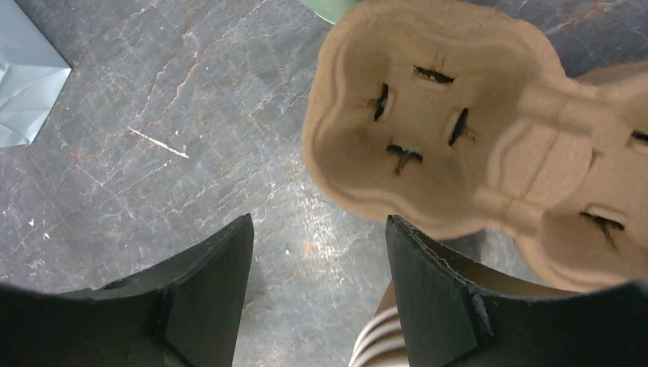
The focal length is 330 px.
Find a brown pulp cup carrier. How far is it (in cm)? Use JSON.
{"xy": [464, 141], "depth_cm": 17.3}
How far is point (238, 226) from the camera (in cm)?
12.6
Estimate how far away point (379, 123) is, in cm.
19.3
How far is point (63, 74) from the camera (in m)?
0.305
